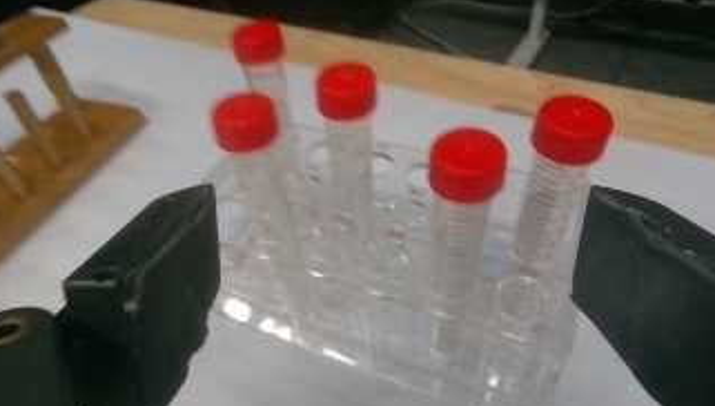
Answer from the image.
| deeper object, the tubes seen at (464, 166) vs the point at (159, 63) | point at (159, 63) |
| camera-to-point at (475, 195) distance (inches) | 5.1 |
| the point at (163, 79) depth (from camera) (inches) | 16.5 |
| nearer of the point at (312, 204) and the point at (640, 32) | point at (312, 204) |
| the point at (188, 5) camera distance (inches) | 60.5 |
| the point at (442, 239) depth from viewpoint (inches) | 6.0 |
